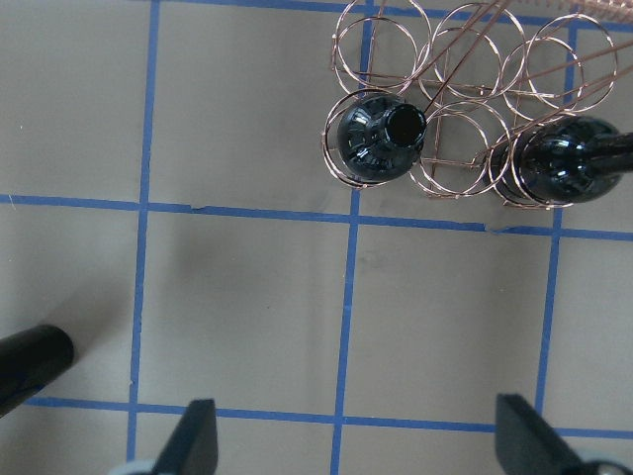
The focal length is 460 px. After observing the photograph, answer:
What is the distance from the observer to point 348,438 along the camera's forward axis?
54.6cm

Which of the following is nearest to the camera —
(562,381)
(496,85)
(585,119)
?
(585,119)

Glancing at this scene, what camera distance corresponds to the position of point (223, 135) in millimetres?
525

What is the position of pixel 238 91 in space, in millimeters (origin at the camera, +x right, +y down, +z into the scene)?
(-90, -166, 523)

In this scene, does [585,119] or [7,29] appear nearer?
[585,119]

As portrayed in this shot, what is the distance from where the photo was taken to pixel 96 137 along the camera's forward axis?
0.525 meters

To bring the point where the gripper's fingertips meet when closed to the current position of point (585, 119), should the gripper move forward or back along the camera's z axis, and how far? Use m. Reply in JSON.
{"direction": "forward", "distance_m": 0.211}

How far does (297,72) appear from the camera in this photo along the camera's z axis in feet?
1.712

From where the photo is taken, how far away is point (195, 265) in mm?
534

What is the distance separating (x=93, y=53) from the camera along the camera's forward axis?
51.9 cm

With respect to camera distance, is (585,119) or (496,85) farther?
(496,85)

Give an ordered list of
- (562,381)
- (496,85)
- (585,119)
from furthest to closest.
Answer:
1. (562,381)
2. (496,85)
3. (585,119)

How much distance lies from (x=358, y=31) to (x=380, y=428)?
0.462 metres

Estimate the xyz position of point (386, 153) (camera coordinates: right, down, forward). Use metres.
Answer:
(0.052, -0.064, 0.351)

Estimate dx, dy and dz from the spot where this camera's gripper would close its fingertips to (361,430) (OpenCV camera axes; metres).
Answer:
(0.039, 0.172, 0.385)

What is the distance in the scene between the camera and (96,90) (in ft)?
1.711

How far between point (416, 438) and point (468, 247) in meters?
0.235

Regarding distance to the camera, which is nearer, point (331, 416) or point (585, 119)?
point (585, 119)

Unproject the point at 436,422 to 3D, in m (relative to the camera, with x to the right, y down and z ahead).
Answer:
(0.140, 0.219, 0.546)

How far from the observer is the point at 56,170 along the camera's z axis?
527mm

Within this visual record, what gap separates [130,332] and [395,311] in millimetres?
311

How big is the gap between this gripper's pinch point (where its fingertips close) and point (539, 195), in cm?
32.3

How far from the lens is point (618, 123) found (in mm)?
528

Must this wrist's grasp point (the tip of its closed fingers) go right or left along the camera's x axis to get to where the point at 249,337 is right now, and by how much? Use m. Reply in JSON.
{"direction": "left", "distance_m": 0.092}

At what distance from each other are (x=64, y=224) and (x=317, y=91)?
32.9 cm

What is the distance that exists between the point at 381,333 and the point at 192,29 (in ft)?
1.345

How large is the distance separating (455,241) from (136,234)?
368mm
